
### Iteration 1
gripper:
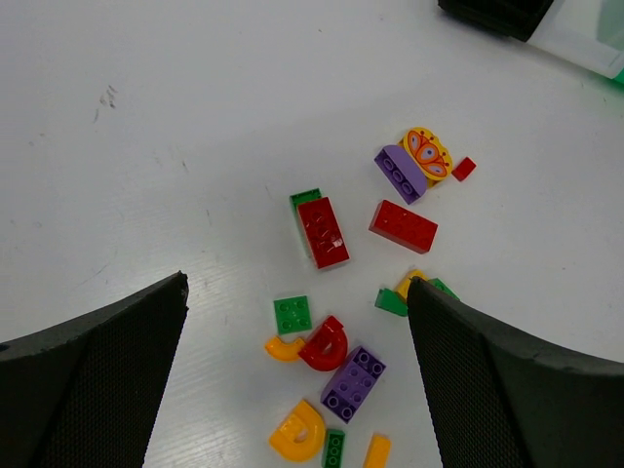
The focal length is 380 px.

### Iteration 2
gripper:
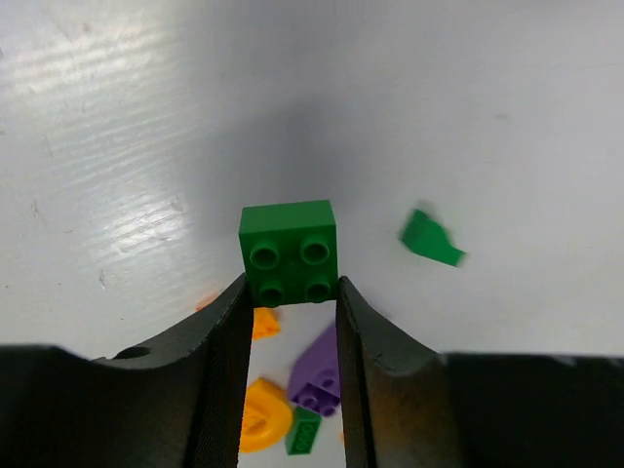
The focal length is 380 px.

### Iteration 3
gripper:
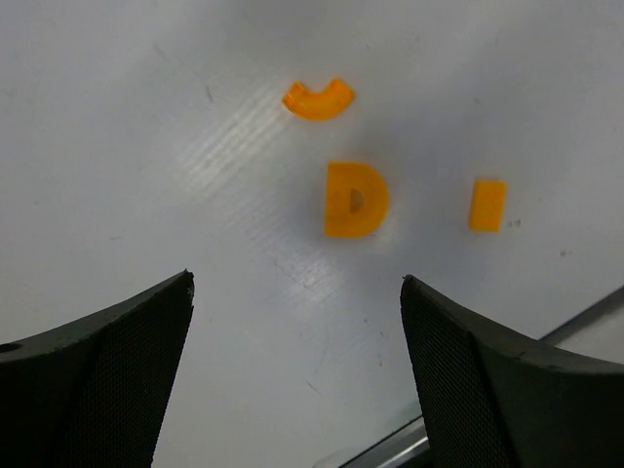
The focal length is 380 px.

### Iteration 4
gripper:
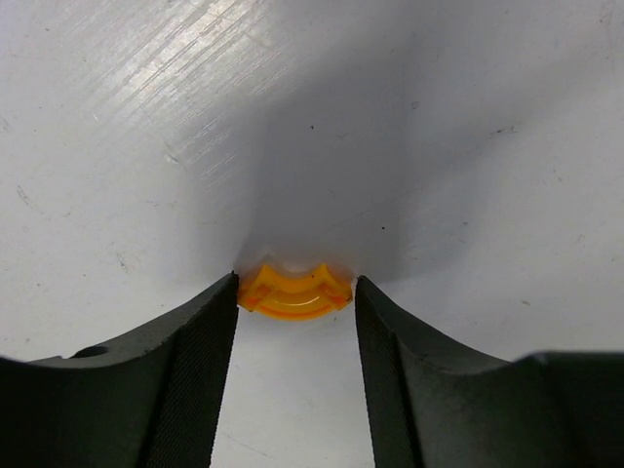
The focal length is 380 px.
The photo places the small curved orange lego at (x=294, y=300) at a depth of 149 millimetres.
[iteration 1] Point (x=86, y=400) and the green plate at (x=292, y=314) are 275 millimetres apart.
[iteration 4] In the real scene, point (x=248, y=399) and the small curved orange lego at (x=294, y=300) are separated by 74 millimetres, point to point.
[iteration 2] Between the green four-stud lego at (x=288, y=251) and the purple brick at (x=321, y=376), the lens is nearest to the green four-stud lego.
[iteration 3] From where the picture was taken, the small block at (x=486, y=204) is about 237 millimetres away.
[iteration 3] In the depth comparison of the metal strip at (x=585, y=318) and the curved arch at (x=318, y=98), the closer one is the curved arch.
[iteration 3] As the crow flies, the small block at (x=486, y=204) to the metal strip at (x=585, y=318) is 115 millimetres.
